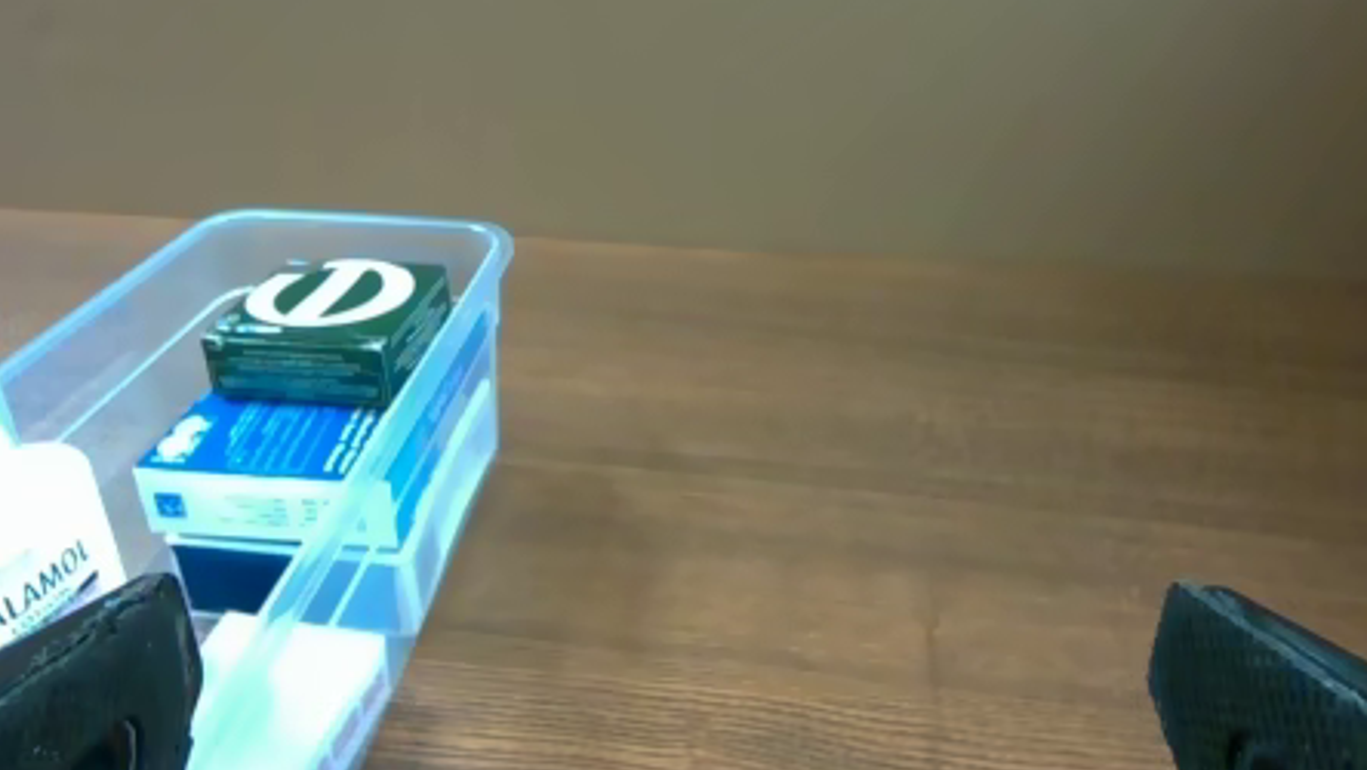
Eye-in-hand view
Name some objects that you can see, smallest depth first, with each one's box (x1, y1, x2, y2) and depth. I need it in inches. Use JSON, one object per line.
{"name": "blue and white box", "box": [135, 394, 434, 545], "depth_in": 12.0}
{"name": "dark green box", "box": [203, 259, 450, 407], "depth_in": 12.7}

